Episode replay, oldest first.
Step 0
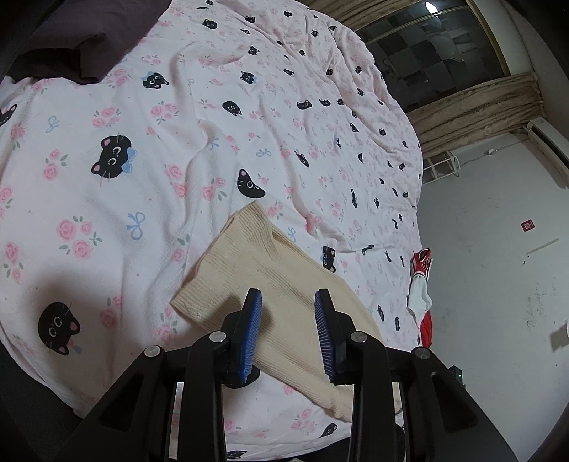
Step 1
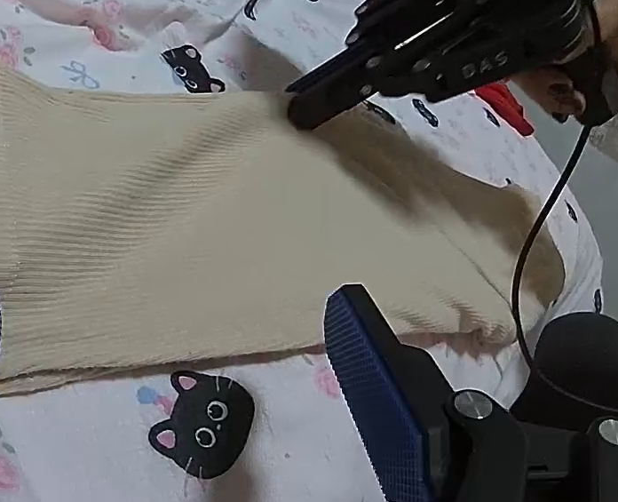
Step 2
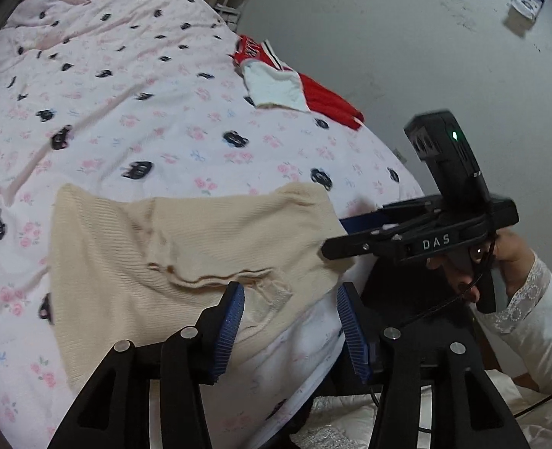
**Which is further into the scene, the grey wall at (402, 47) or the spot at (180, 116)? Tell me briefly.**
Looks like the grey wall at (402, 47).

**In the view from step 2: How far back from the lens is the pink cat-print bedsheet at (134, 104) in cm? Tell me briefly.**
24.3 centimetres or so.

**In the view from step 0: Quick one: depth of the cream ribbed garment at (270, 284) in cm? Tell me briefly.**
Looks like 16.8 centimetres.

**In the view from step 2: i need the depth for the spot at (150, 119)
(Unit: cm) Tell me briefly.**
Depth: 24.2 centimetres.

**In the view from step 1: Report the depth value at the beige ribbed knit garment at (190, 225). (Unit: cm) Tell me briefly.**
I'd say 17.0 centimetres.

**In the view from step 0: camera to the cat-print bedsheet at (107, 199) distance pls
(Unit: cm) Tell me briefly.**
About 9.8 centimetres.

